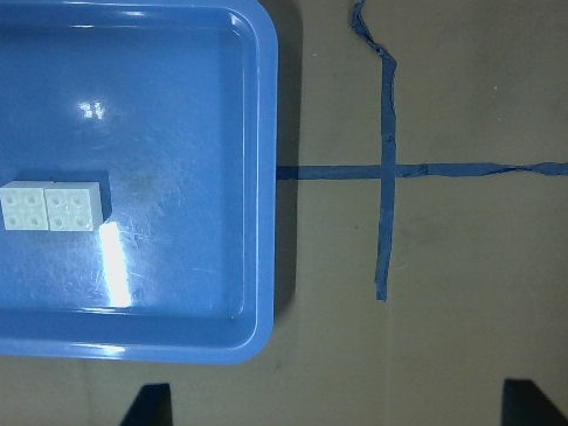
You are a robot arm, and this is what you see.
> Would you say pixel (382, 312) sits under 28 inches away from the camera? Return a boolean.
true
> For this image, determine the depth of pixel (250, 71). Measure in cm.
35.6
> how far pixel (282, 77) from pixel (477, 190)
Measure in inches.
6.3
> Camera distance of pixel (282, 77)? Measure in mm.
368
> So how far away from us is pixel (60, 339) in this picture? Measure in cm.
41.8
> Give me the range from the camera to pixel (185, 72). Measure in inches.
14.6
